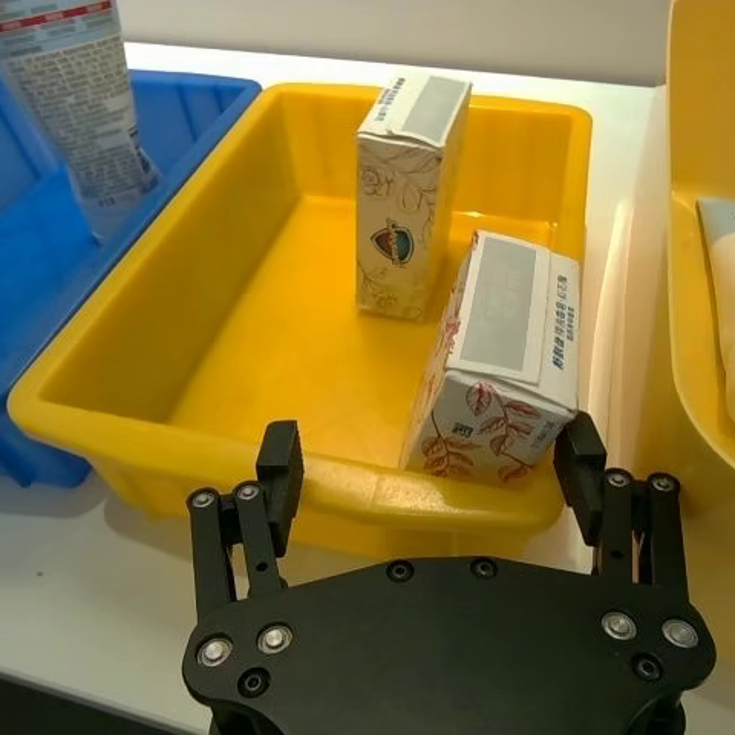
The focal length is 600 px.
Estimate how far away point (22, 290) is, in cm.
31.7
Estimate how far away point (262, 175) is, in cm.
31.3
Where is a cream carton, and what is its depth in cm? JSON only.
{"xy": [408, 190], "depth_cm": 23.4}
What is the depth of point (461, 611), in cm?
11.0
